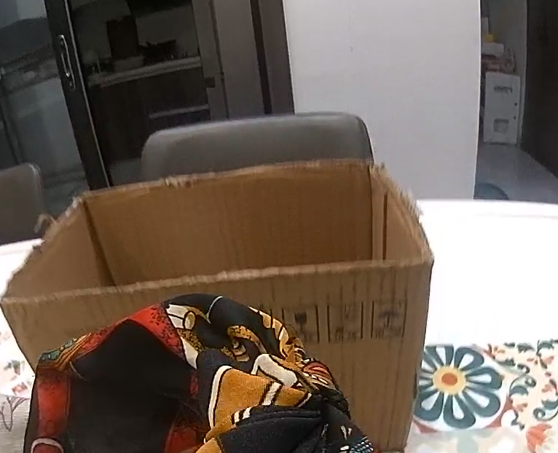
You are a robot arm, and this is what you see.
**Quick one: depth of point <481, 170>?**
~278 cm

**Guess how far point <124, 22> is from the lens.**
~332 cm

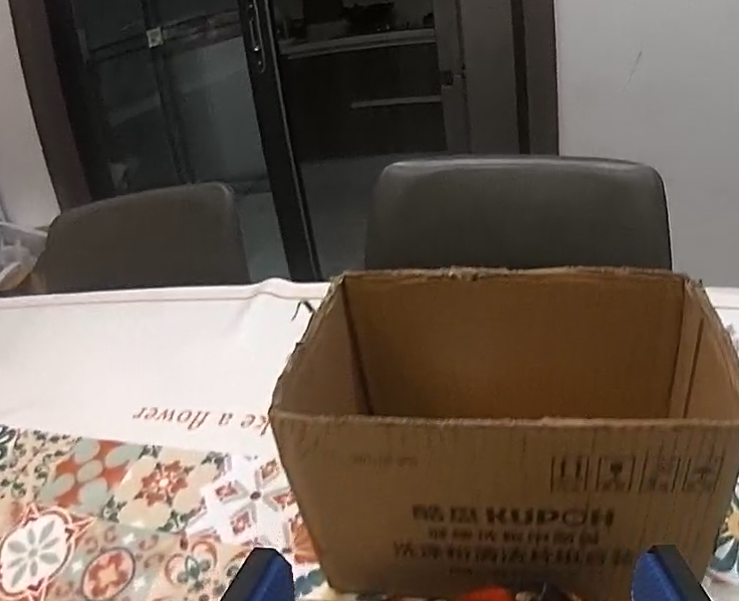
**Quick one: depth of point <457, 338>?**
~41 cm

**Guess how far point <251, 453> is from the lens.**
~50 cm

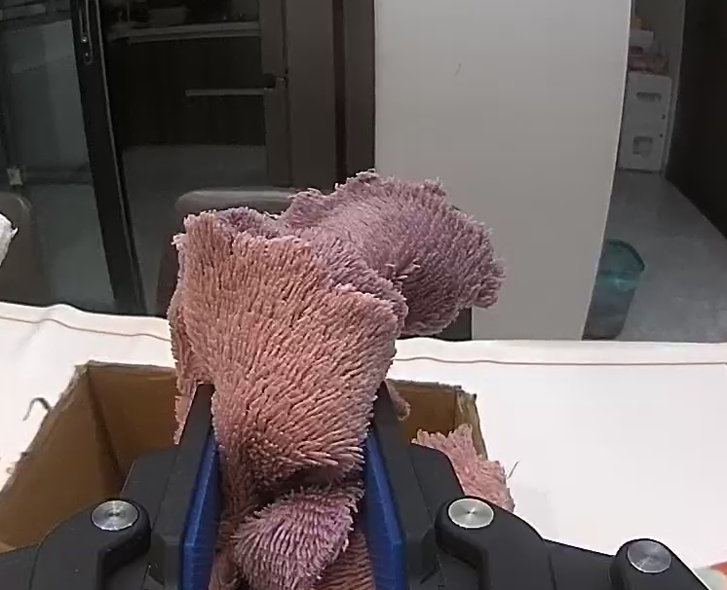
**Quick one: depth of point <669, 117>?**
~310 cm

**Guess how far point <642, 47> is from the lens.**
~317 cm

